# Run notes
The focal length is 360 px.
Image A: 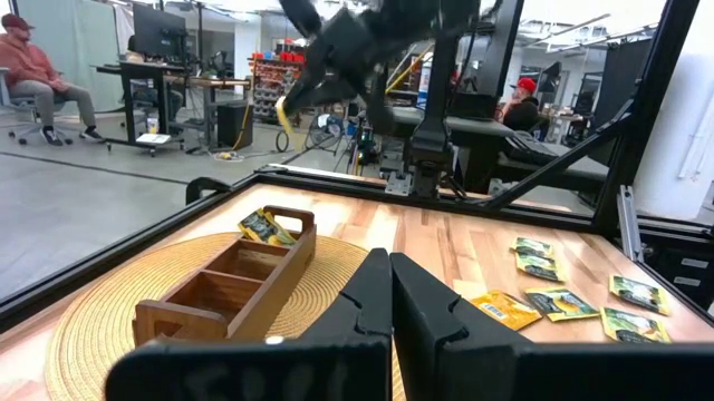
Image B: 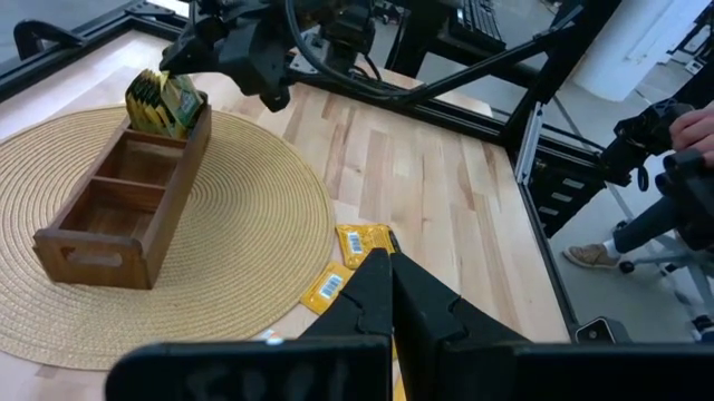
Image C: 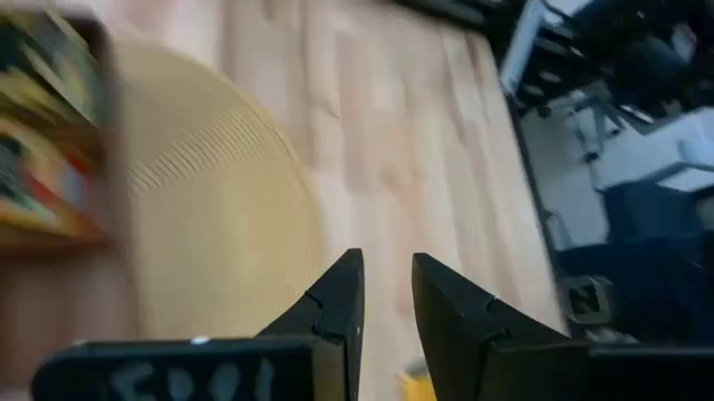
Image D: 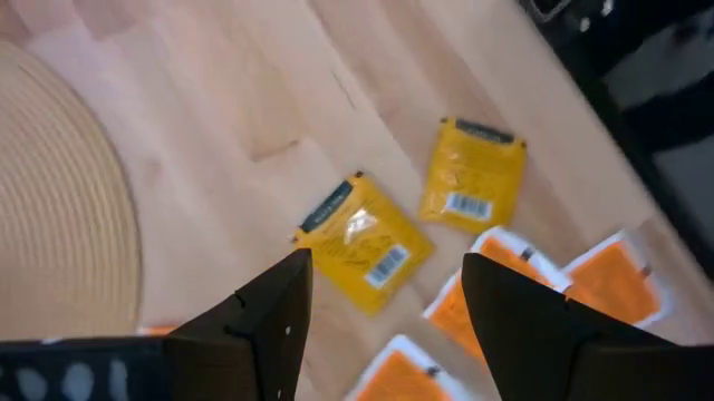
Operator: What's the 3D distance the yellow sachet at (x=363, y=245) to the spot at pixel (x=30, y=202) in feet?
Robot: 0.7
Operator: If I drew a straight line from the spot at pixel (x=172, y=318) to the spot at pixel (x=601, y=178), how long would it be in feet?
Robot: 1.0
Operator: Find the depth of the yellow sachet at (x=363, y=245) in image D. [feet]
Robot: 0.8
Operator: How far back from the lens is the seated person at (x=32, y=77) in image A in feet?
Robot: 10.7
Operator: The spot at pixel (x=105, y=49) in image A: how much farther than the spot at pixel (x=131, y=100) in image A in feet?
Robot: 2.1
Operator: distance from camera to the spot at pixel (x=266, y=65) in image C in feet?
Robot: 1.3
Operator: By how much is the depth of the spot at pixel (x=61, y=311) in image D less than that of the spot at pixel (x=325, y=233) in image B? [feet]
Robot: 0.7
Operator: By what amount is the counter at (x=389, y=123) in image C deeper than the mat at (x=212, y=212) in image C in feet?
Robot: 0.4
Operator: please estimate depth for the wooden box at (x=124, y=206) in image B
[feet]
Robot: 1.2
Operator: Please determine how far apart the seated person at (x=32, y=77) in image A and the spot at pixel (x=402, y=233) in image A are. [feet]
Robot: 13.8
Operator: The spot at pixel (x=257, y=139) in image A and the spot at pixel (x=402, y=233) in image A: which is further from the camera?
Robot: spot at pixel (x=257, y=139) in image A
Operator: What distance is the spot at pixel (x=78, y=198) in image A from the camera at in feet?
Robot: 8.1
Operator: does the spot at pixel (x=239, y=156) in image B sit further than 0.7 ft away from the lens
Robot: Yep
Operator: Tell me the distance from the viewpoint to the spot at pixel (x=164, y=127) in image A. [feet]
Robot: 12.2
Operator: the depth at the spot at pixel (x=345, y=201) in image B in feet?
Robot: 1.6
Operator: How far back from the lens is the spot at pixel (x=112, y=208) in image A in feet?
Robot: 7.8
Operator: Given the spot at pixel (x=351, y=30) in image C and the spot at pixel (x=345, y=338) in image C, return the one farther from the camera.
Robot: spot at pixel (x=351, y=30) in image C
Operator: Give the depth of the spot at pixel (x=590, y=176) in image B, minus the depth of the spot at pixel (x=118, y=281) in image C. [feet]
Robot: 1.6
